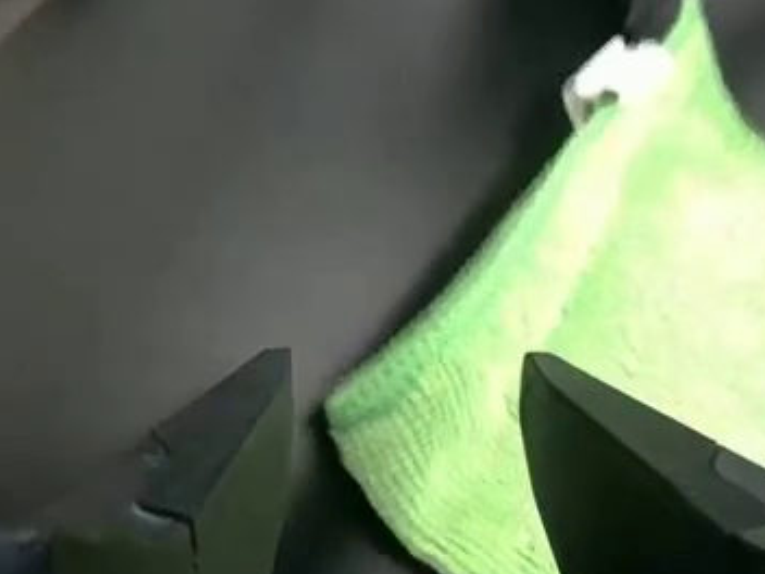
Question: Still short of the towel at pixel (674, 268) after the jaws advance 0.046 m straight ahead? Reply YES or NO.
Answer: YES

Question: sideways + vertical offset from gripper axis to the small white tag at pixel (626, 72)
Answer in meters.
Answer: It's 0.055 m to the right and 0.037 m up in the gripper's frame.

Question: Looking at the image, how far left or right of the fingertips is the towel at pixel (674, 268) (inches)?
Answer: 2.7 in to the right, more or less.

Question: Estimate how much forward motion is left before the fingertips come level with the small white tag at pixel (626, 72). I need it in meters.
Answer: About 0.073 m along the axis.

